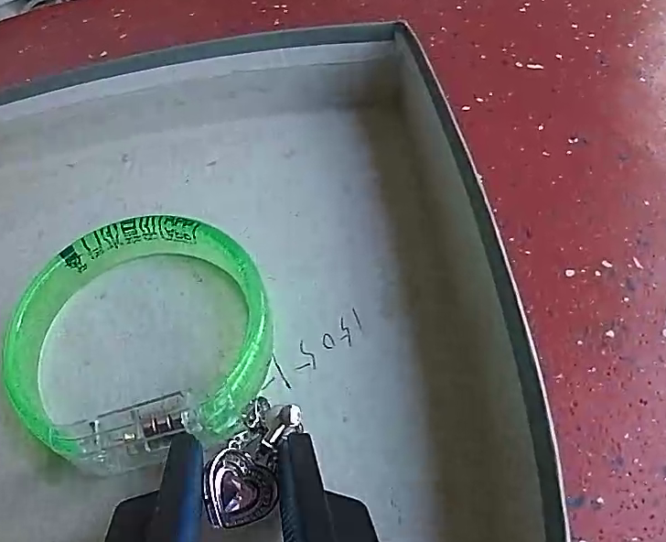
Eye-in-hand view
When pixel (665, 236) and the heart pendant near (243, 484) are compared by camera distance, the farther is pixel (665, 236).
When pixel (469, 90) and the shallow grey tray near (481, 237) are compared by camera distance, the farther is pixel (469, 90).
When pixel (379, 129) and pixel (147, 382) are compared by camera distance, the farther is pixel (379, 129).
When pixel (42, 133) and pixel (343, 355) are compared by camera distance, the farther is pixel (42, 133).
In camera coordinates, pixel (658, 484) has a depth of 12.5 cm.
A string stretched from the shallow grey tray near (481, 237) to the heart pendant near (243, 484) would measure 8.0 cm.
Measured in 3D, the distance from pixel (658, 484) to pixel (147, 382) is 14.3 cm.
